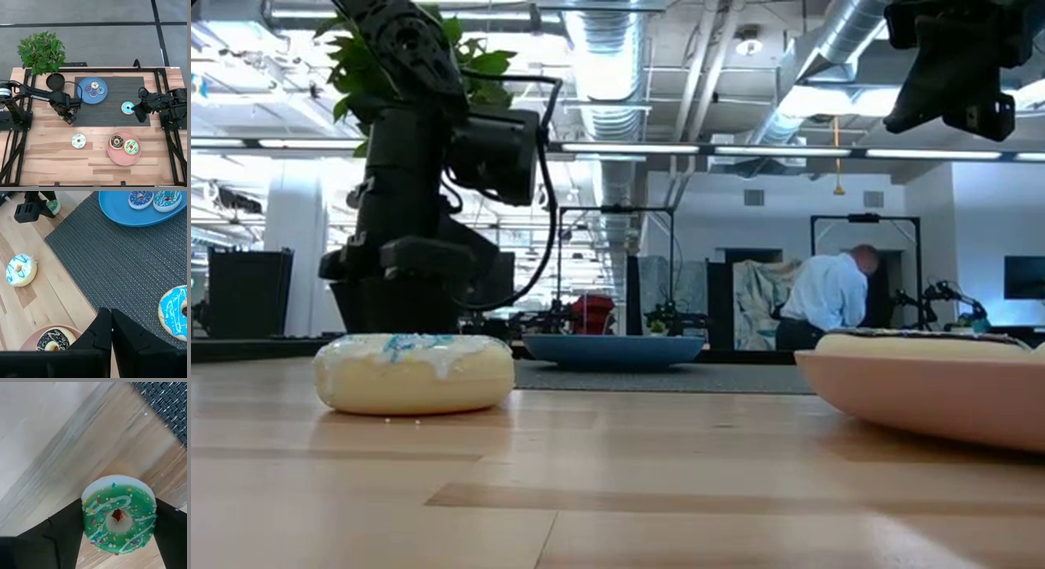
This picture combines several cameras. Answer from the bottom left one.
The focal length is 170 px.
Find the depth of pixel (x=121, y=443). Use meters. 0.087 m
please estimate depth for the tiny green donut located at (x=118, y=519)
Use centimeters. 9.9 cm
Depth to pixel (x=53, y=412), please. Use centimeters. 8.4 cm
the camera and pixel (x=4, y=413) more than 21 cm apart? no
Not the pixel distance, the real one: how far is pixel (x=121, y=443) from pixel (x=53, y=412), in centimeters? 3.7 cm
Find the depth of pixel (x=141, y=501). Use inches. 3.4 in
